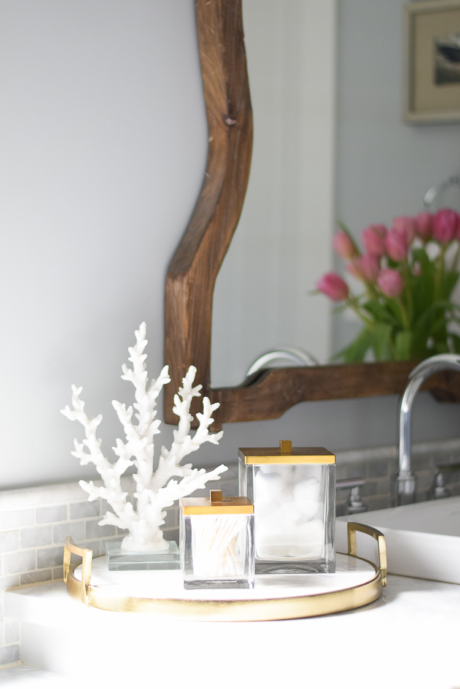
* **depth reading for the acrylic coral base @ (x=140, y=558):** 1.56 metres
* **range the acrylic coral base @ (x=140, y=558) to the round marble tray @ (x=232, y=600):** 0.17 metres
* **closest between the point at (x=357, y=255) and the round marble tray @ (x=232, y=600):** The round marble tray @ (x=232, y=600)
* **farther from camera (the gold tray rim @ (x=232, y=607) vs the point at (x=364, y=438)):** The point at (x=364, y=438)
